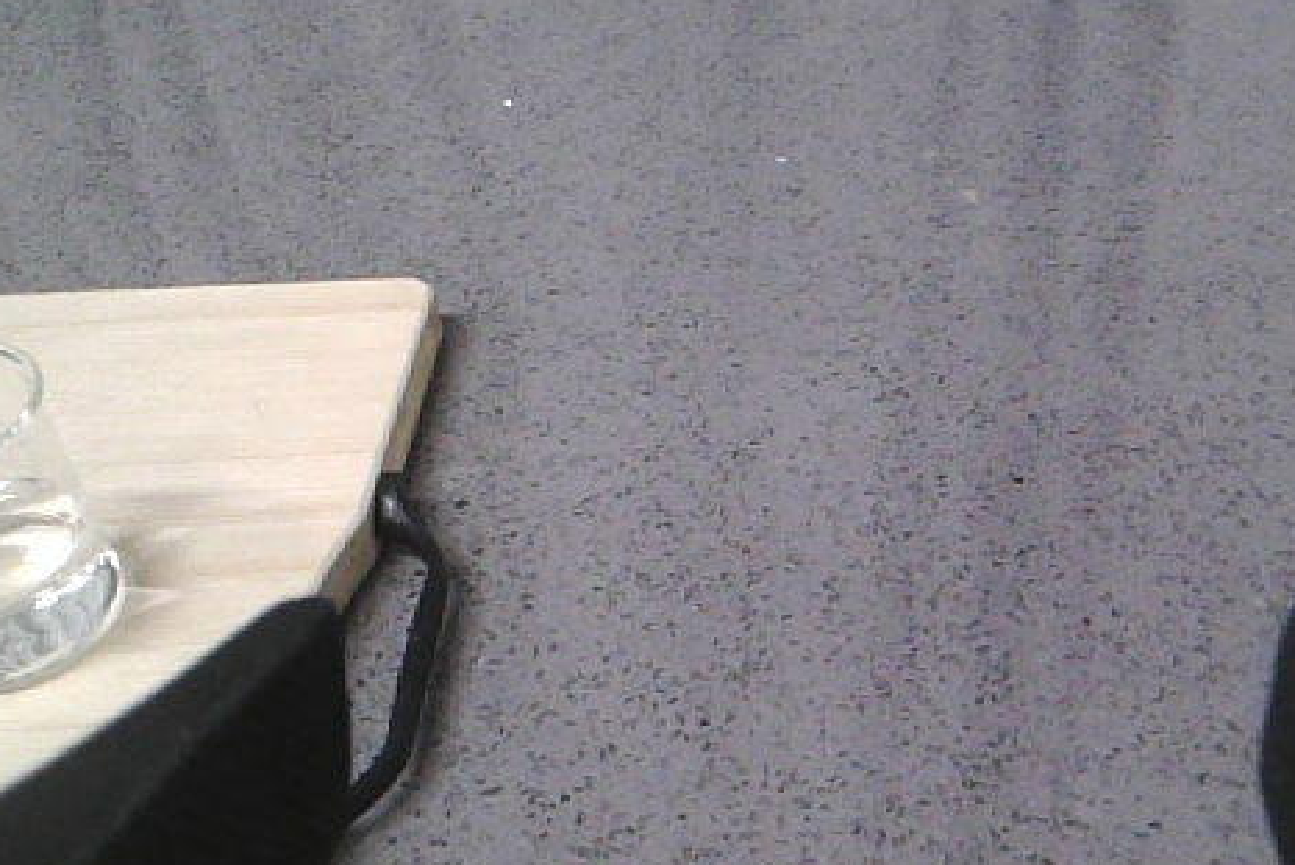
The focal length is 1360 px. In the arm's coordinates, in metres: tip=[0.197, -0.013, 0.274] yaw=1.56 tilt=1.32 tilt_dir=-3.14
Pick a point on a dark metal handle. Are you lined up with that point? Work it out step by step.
Dark metal handle: at (404, 529)
Where the gripper would land if lowered vertically: below the picture
Offset right in the picture ~ -0.112 m
Offset up in the picture ~ 0.173 m
Picture right, in the arm's axes = (cos(yaw), sin(yaw)) = (cos(1.56), sin(1.56)) = (0.011, 1.000)
Picture up, in the arm's axes = (-sin(yaw), cos(yaw)) = (-1.000, 0.011)
Move = offset right * picture right + offset up * picture up = -0.112 * (0.011, 1.000) + 0.173 * (-1.000, 0.011) = (-0.174, -0.110) m
Goal = tip + move = (0.197, -0.013) + (-0.174, -0.110) = (0.023, -0.123) m
Length of the move = sqrt((-0.174)**2 + (-0.110)**2) = 0.206 m
Lined up (within 0.02 m)? 0.206 >= 0.02, so no
